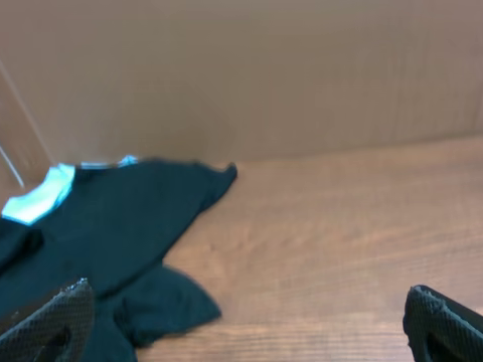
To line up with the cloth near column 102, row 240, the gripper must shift left.
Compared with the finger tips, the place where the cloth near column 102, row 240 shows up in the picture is higher.
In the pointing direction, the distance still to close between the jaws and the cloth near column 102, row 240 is 27.2 cm.
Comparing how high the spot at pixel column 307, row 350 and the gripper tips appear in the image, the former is lower.
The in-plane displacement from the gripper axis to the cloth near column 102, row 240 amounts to 19.2 cm to the left and 18.1 cm down.
